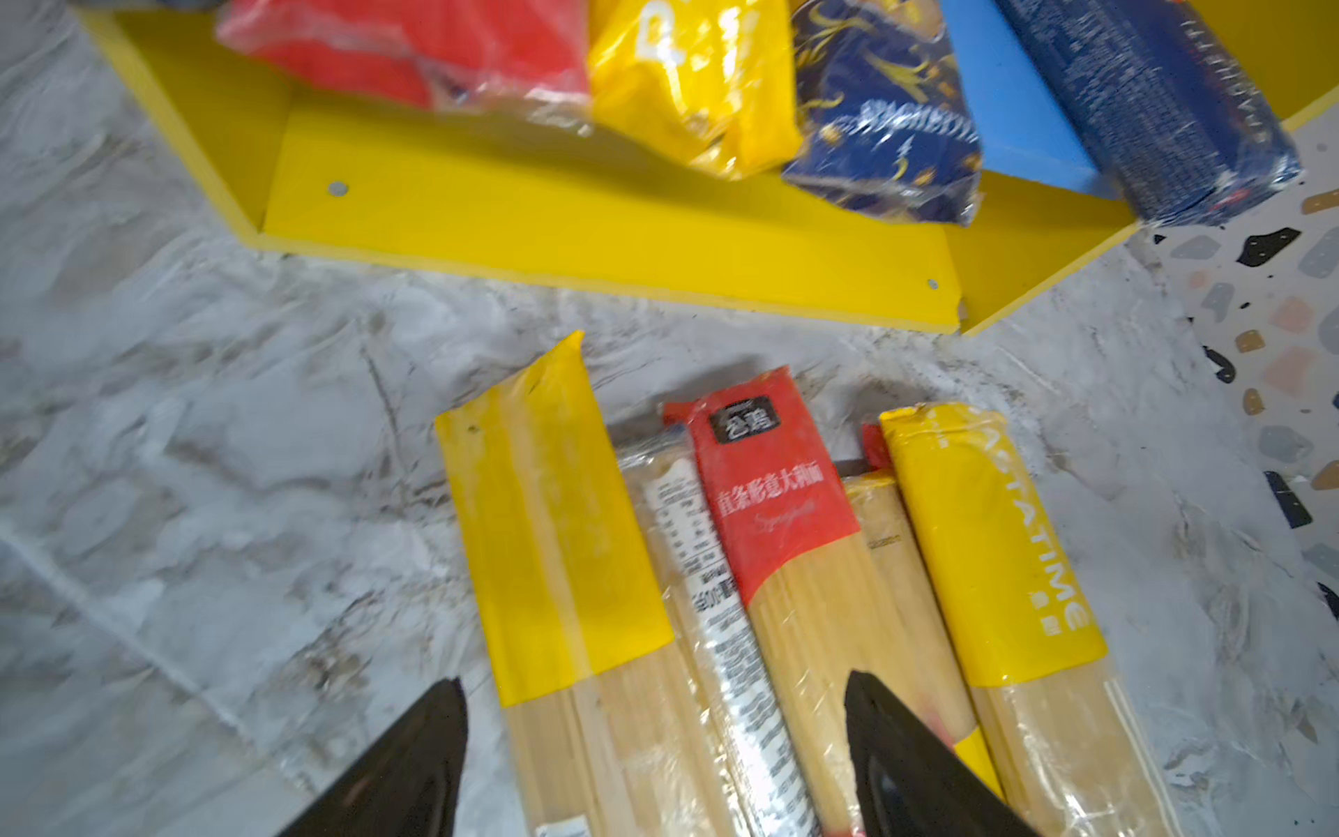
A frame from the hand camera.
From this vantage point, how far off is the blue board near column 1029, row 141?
0.237m
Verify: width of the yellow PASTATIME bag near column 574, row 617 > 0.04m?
Yes
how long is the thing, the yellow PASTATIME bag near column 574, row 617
0.134m
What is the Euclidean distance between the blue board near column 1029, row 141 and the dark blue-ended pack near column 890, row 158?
0.137m
